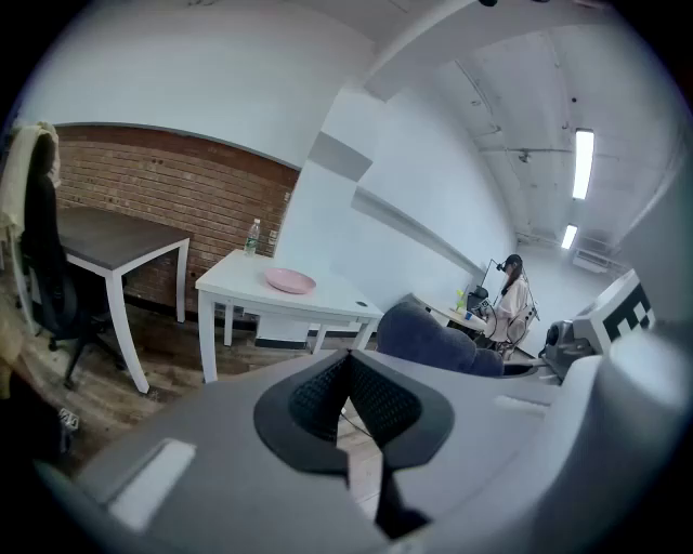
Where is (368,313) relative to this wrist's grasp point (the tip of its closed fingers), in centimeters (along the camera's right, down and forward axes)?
(8.6, 13.3, 63.7)

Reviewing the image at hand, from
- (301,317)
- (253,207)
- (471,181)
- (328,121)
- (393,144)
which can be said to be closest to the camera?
(301,317)

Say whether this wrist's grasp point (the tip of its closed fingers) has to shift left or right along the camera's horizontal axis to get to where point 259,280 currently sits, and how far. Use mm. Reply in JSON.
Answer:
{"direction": "left", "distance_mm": 384}

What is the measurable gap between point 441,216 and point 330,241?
1361 mm

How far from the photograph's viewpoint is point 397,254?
1.77 metres

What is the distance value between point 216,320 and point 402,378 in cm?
160.6

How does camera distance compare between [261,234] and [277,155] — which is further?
[261,234]

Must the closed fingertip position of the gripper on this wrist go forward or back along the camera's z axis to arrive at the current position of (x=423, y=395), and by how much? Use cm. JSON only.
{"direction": "back", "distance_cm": 5.6}

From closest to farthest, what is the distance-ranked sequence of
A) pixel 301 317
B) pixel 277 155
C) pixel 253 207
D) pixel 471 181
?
1. pixel 301 317
2. pixel 277 155
3. pixel 253 207
4. pixel 471 181

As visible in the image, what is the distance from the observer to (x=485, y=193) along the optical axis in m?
2.02

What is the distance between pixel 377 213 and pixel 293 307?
1.25 meters

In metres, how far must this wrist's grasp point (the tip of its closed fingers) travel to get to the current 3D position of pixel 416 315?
0.07

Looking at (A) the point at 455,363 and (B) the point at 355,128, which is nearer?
(A) the point at 455,363

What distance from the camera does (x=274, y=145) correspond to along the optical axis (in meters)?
0.86

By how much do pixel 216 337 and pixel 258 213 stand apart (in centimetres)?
103.2

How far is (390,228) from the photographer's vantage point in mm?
1620

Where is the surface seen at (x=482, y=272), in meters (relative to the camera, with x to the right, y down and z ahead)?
(2.633, -0.025, 2.696)

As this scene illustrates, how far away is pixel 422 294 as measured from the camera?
2056mm

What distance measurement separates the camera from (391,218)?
158.3 centimetres

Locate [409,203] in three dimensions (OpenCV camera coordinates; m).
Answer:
(0.585, -0.667, 1.443)

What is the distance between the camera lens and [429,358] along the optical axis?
125mm

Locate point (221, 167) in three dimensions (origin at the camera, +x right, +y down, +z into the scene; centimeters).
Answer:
(-89.6, -75.1, 85.5)

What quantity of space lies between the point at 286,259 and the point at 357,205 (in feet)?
2.56

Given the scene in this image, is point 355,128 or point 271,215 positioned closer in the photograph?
point 355,128

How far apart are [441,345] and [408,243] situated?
1822mm

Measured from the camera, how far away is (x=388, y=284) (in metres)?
1.84

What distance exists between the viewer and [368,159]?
967 millimetres
